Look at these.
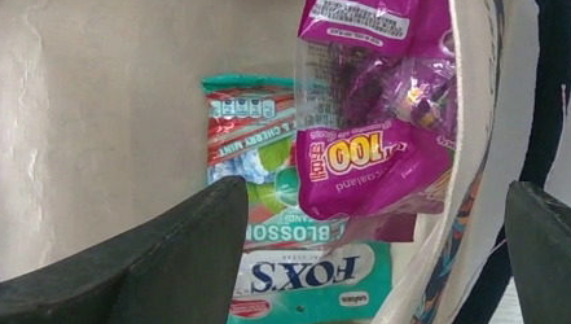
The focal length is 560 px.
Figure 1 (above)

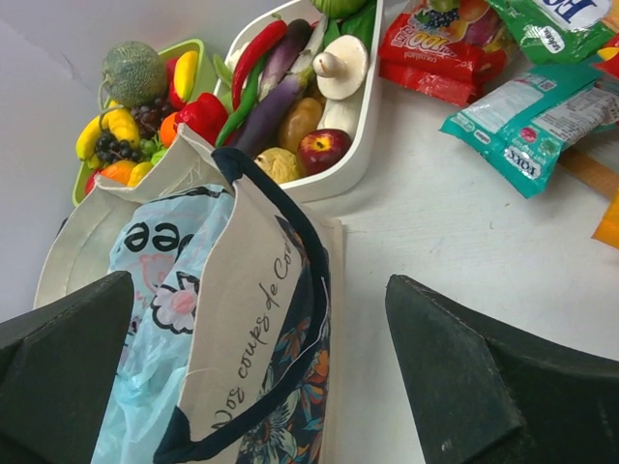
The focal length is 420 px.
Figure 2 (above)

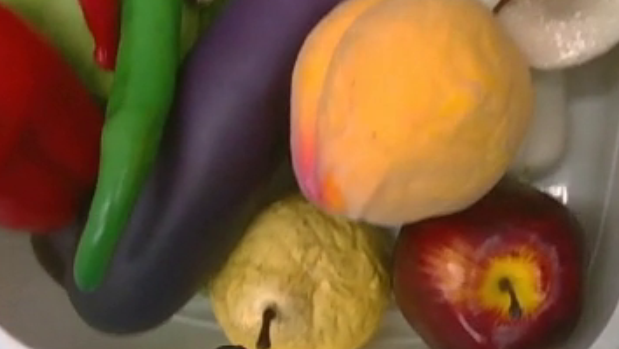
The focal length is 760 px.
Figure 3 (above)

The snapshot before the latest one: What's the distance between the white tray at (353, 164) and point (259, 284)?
24.4 centimeters

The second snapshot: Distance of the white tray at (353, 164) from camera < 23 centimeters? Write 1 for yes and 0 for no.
0

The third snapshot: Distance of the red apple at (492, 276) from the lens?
25.4 centimeters

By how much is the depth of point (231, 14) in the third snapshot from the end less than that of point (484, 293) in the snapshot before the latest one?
6.2 centimeters

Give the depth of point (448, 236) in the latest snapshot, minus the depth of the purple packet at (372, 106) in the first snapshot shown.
-5.6 centimeters

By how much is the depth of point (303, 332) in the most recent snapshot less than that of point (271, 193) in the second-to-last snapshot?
5.4 centimeters

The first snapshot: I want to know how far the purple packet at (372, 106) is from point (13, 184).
18.0 centimeters

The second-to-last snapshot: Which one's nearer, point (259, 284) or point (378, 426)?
point (259, 284)

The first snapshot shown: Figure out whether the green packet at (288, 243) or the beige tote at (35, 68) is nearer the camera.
the beige tote

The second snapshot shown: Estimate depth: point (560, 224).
43.1 centimeters

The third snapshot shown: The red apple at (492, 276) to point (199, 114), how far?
11.2 centimeters

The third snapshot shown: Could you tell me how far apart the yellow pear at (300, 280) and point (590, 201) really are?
12.8 centimeters

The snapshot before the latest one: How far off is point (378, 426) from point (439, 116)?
37.6 centimeters

